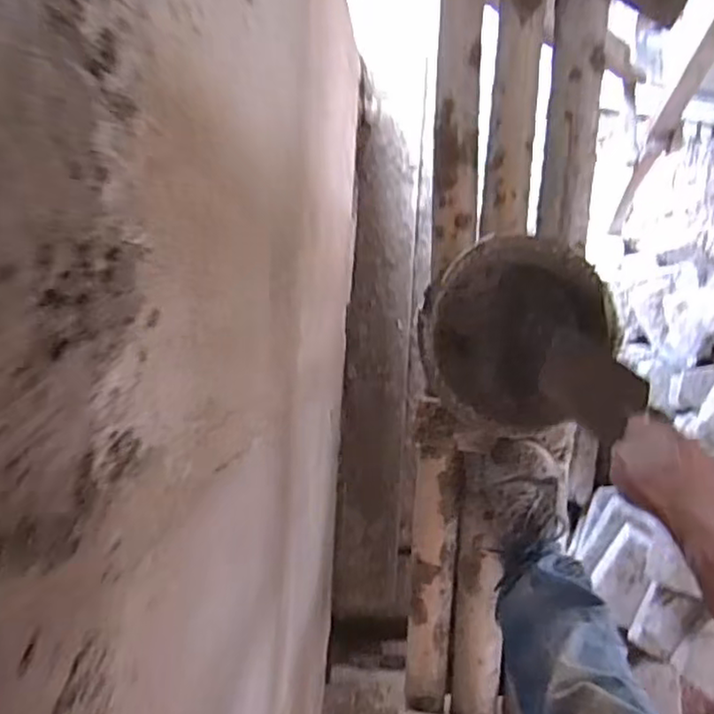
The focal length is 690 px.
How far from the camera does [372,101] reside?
2.112 metres

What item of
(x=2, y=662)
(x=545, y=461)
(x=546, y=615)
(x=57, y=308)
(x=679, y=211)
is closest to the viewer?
(x=2, y=662)

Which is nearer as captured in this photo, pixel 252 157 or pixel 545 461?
pixel 252 157

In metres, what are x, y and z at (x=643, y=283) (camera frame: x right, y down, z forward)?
(0.863, -0.222, 1.994)

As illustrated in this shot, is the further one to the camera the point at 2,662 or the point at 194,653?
the point at 194,653

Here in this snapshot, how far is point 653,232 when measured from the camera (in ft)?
7.106

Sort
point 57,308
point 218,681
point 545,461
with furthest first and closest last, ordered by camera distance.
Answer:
point 545,461
point 218,681
point 57,308

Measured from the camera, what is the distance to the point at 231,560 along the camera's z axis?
73.8 centimetres

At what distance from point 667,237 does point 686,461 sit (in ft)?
6.099

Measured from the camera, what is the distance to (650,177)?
2170mm

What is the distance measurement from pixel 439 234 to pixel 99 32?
0.653 metres

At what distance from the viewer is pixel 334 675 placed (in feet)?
6.909

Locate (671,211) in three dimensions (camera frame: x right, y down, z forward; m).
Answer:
(1.035, -0.479, 2.167)

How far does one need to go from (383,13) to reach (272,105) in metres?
1.397

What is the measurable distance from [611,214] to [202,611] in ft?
6.166

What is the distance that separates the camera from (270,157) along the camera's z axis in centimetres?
80.3

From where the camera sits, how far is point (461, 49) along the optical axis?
3.107 ft

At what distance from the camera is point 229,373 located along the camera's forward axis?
0.683m

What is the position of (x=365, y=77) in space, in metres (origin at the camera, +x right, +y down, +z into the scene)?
(0.030, -0.856, 2.086)

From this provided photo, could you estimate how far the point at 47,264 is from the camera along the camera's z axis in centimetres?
34.2

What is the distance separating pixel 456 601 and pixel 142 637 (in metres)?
0.650

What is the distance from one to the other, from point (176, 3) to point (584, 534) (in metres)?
1.881

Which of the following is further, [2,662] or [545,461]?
[545,461]
